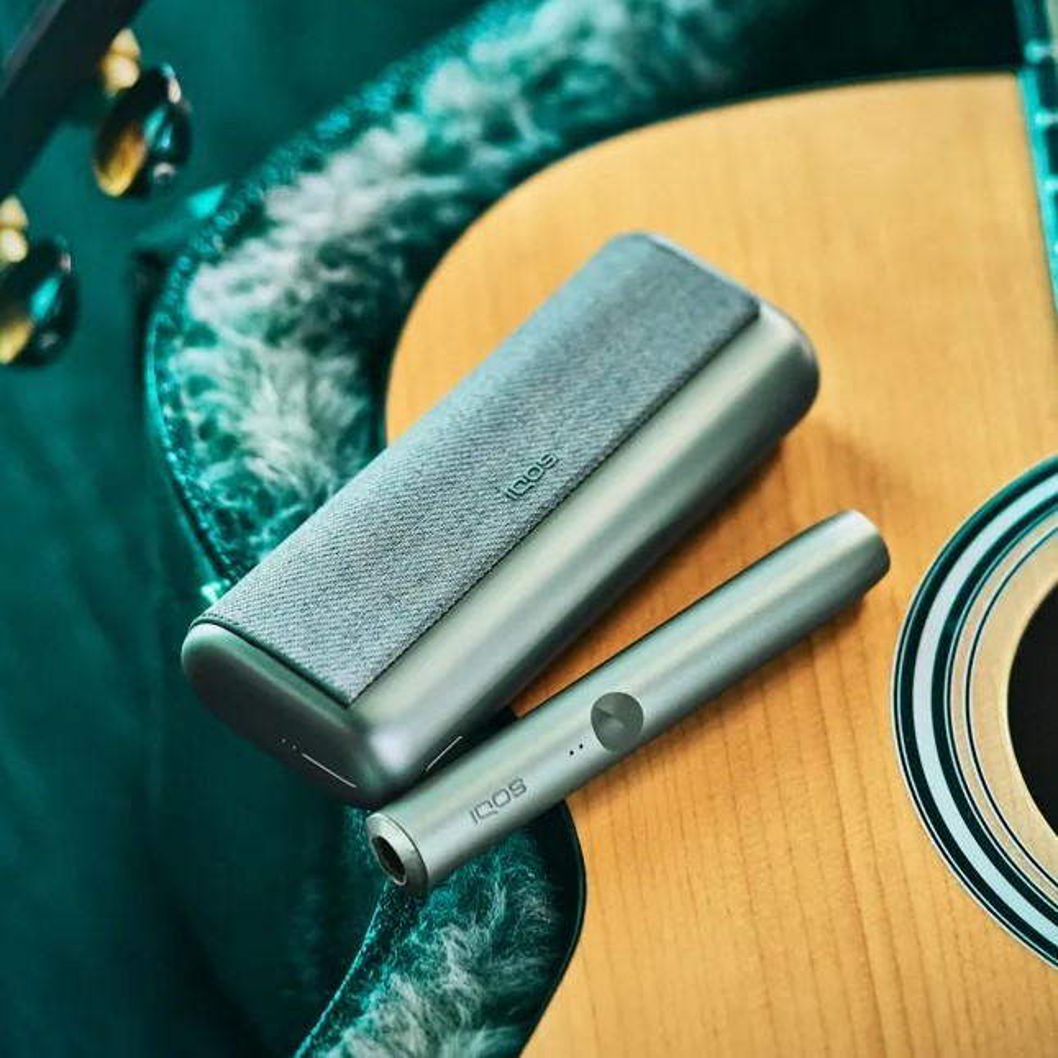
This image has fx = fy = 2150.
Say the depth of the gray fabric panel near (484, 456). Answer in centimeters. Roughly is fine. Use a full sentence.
The distance from the camera to the gray fabric panel near (484, 456) is 35 cm.

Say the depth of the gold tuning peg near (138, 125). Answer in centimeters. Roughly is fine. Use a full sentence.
The distance from the camera to the gold tuning peg near (138, 125) is 37 cm.

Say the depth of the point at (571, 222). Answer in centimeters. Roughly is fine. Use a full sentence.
The distance from the camera to the point at (571, 222) is 40 cm.

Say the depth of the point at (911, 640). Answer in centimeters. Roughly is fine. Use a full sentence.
The distance from the camera to the point at (911, 640) is 35 cm.

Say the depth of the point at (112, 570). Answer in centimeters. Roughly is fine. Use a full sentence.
The distance from the camera to the point at (112, 570) is 47 cm.

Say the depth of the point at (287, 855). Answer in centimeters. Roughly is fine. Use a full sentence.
The distance from the camera to the point at (287, 855) is 40 cm.

